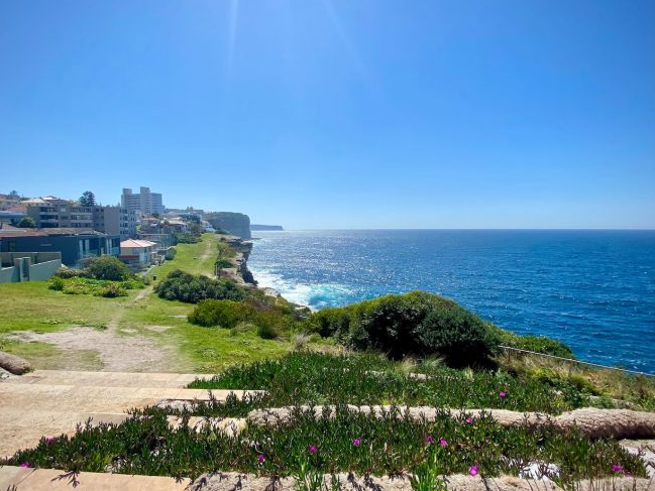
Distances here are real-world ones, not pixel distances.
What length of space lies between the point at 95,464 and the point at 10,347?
8.98 meters

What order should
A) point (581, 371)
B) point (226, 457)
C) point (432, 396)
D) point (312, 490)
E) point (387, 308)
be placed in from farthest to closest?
1. point (387, 308)
2. point (581, 371)
3. point (432, 396)
4. point (226, 457)
5. point (312, 490)

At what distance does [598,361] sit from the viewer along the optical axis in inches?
1034

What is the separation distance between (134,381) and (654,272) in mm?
95659

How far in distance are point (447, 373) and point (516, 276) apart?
7122 cm

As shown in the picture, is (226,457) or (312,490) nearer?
(312,490)

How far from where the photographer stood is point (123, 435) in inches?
162

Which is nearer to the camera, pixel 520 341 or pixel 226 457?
pixel 226 457

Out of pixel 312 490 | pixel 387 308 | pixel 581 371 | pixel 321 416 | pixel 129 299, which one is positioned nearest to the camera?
pixel 312 490

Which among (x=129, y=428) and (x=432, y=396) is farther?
(x=432, y=396)

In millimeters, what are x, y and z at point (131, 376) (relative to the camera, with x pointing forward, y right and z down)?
(7827, -4430, 2977)

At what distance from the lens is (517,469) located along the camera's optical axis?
11.8ft

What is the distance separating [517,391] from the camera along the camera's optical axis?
6.26 metres

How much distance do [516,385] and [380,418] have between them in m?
3.77

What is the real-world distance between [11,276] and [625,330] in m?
52.6

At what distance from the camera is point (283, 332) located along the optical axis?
15.2 metres

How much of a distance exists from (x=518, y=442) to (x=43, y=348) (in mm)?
11924

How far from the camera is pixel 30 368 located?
8002 millimetres

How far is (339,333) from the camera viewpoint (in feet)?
51.3

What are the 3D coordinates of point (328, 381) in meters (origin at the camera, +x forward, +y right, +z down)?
(6.55, 0.00, 2.50)

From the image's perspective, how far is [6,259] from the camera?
88.6ft

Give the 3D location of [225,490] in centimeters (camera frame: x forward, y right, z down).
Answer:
(314, -92, 220)

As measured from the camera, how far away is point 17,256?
92.6ft
